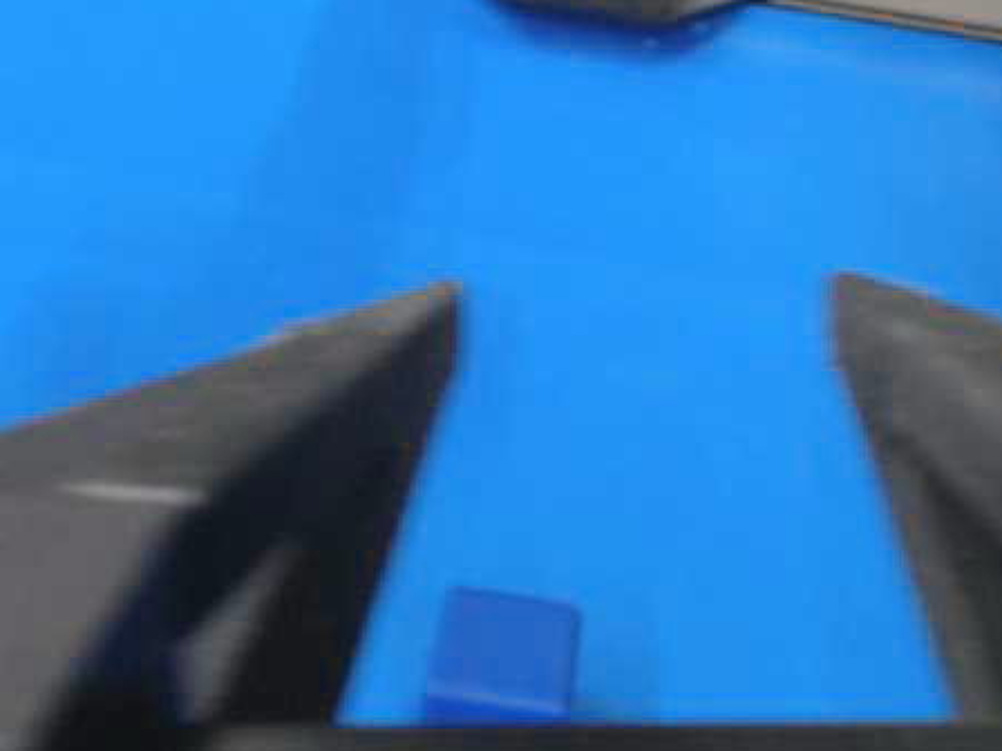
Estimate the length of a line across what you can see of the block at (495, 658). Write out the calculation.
Real size ≈ 3.9 cm
Edge pixels: (431, 654), (579, 664)
Size in pixels = √((579 - 431)² + (664 - 654)²) = 148 px
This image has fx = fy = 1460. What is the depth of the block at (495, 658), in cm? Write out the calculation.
Depth = focal length · real size / size in pixels = 1460 · 3.9 / 148 = 38.5 cm
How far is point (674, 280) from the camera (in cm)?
61.0
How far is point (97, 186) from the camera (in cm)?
58.5
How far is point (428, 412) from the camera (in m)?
0.149
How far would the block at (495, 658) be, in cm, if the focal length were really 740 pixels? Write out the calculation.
Depth = focal length · real size / size in pixels = 740 · 3.9 / 148 = 19.5 cm
